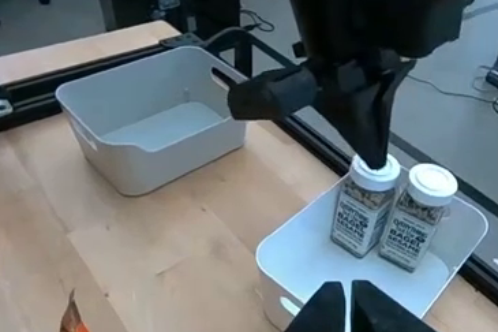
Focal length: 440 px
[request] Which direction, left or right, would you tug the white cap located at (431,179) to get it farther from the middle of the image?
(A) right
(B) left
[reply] (A) right
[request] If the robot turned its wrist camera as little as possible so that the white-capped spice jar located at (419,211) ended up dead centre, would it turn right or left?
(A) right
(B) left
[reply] (A) right
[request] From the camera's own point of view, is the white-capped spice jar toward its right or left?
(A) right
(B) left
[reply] (A) right
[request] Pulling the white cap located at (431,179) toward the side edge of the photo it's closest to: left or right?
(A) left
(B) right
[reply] (B) right
